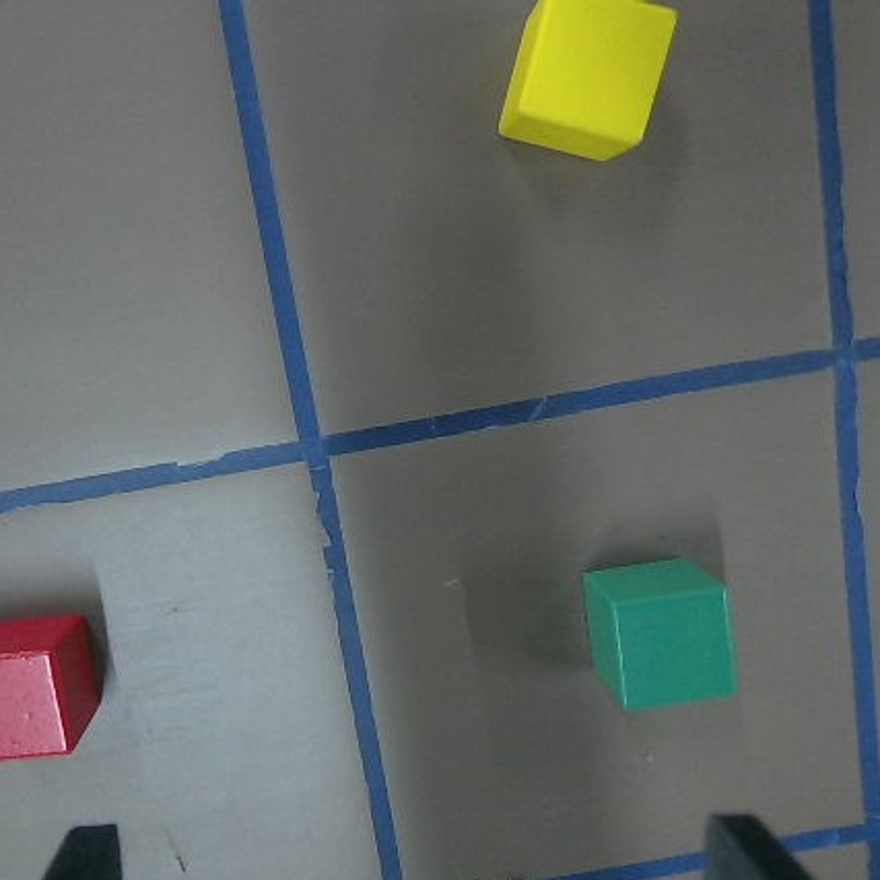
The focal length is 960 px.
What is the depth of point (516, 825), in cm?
47.2
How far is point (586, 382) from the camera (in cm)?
43.0
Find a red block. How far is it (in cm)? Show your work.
Pixel: (21, 679)
Edge pixels: (15, 622), (29, 755)
Span in the image = sqrt((29 - 15)**2 + (755 - 622)**2) = 134 px
True span ~ 6.1 cm
Depth = focal length * true span / span in the image = 960 * 6.1 / 134 = 43.7 cm
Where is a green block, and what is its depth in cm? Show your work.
Pixel: (658, 617)
Edge pixels: (651, 562), (671, 703)
Span in the image = sqrt((671 - 651)**2 + (703 - 562)**2) = 142 px
True span ~ 6.4 cm
Depth = focal length * true span / span in the image = 960 * 6.4 / 142 = 43.3 cm
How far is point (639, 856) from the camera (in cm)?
47.5
